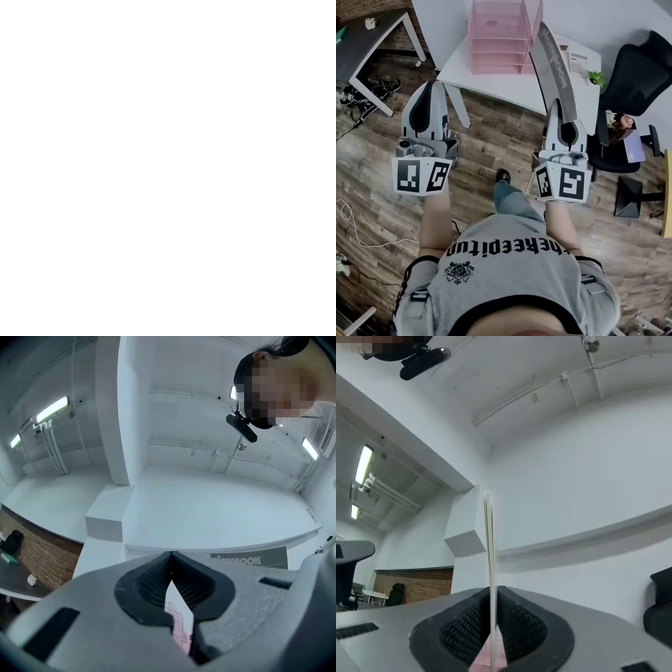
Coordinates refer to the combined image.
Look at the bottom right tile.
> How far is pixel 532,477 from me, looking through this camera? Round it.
1.2 metres
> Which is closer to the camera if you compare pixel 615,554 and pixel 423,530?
Pixel 615,554
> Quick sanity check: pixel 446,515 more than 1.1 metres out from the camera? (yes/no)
Yes
